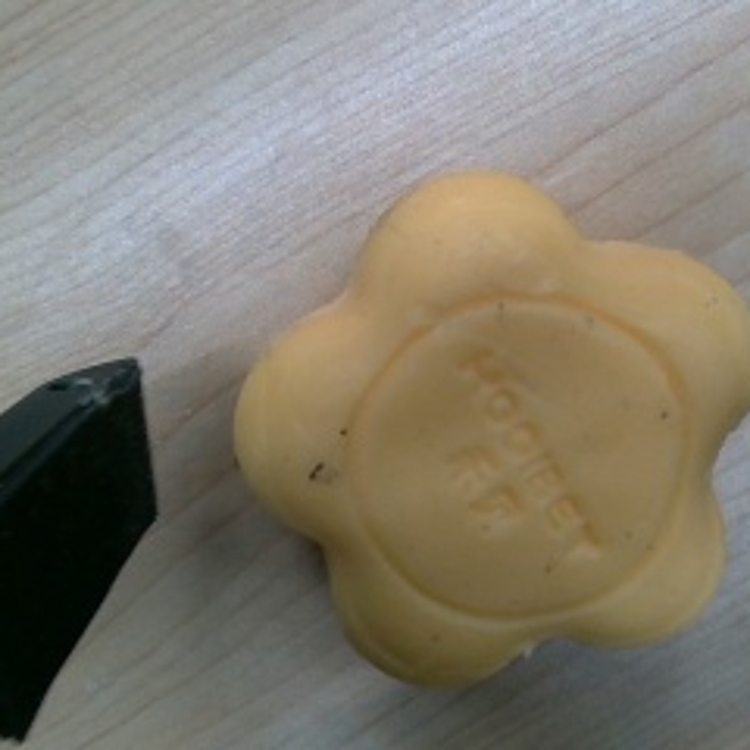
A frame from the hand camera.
[request] width of the yellow flower-shaped soap? (Unit: inches) Use a full sentence.
[reply] The true width of the yellow flower-shaped soap is 2.4 inches.
[request] Camera-to-yellow flower-shaped soap range? (Unit: inches) Use a full sentence.
[reply] The camera depth at the yellow flower-shaped soap is 3.1 inches.
